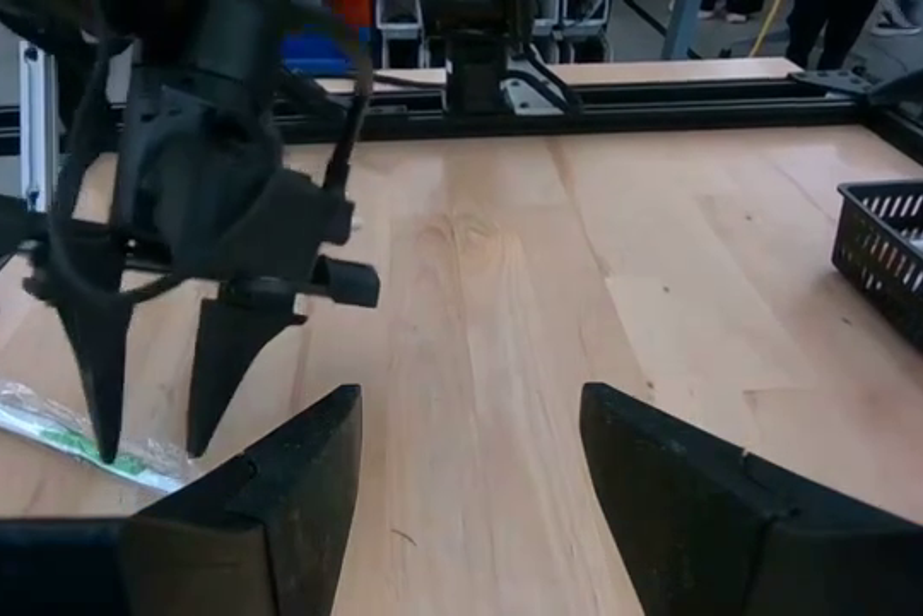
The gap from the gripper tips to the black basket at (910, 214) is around 395 millimeters.
